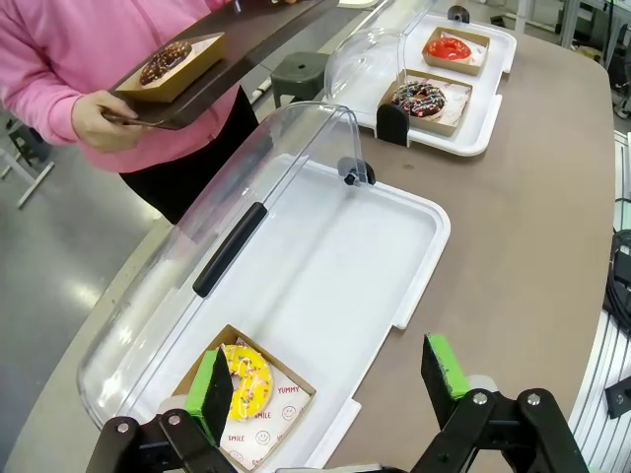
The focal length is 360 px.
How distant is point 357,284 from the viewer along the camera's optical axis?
1.505ft

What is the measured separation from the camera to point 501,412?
0.289 feet

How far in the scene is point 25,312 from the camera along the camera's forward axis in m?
1.67

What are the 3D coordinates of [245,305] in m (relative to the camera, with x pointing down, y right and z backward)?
(0.087, -0.094, -0.472)

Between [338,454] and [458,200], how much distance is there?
0.38 meters

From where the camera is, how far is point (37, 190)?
7.372 ft

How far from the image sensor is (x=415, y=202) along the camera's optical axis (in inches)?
18.88

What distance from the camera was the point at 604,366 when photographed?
1.477 feet

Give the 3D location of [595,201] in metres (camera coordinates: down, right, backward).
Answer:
(-0.066, 0.456, -0.449)

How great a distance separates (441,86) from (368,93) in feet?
0.46

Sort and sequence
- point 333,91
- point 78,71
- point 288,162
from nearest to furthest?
point 288,162 < point 78,71 < point 333,91

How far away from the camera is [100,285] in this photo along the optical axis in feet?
5.47

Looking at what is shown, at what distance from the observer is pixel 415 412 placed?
37.1cm

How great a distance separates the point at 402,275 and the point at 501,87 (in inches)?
18.34

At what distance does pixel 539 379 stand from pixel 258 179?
402mm

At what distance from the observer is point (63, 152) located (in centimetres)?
241.4

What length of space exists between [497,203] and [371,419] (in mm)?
350

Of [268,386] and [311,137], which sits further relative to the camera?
[268,386]

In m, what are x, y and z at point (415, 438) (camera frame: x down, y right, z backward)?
(0.225, 0.116, -0.357)

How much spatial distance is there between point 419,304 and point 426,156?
25.1 cm

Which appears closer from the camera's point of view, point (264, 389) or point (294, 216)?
point (264, 389)

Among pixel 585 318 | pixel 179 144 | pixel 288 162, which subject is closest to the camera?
pixel 288 162

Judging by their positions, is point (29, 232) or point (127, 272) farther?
point (29, 232)
